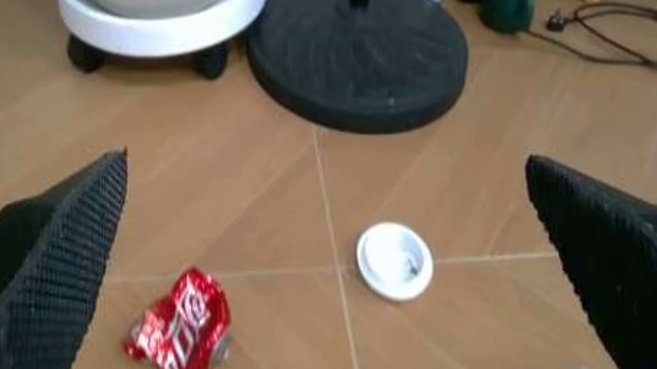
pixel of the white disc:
column 397, row 258
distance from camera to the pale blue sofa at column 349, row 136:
no pale blue sofa in view
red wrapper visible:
1
